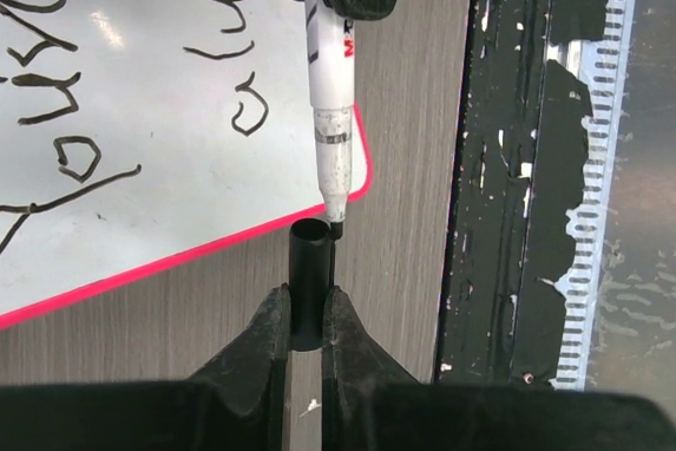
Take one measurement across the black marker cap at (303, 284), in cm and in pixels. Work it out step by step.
Actual size ≈ 1.1 cm
Opposite edges: (288, 284), (330, 286)
Size in pixels = √((330 - 288)² + (286 - 284)²) = 42 px
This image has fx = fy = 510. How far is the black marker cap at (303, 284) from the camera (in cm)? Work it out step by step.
Depth = focal length × actual size / size in pixels = 510 × 1.1 / 42 = 13.4 cm
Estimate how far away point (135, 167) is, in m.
0.256
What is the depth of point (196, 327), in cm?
42.6
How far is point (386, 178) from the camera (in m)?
0.418
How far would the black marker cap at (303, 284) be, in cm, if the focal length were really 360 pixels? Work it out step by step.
Depth = focal length × actual size / size in pixels = 360 × 1.1 / 42 = 9.4 cm
